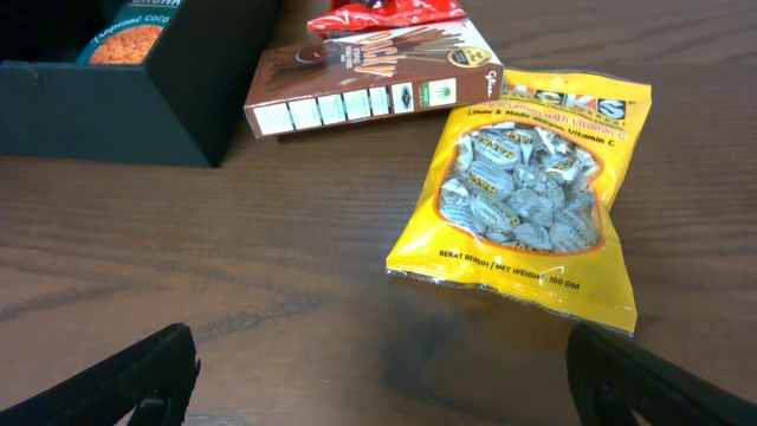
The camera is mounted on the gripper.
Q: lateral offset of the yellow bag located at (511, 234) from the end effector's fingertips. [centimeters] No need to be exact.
Right: 6cm
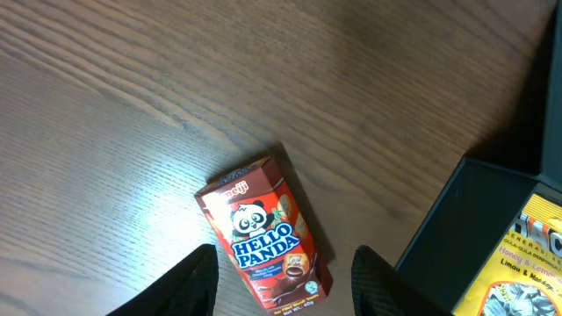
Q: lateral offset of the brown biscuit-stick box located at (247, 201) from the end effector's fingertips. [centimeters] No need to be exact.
Left: 3cm
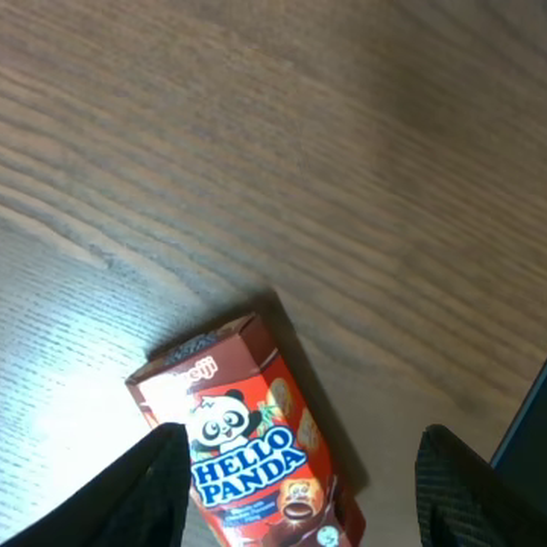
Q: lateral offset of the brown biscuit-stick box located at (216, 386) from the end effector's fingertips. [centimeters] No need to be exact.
Left: 4cm
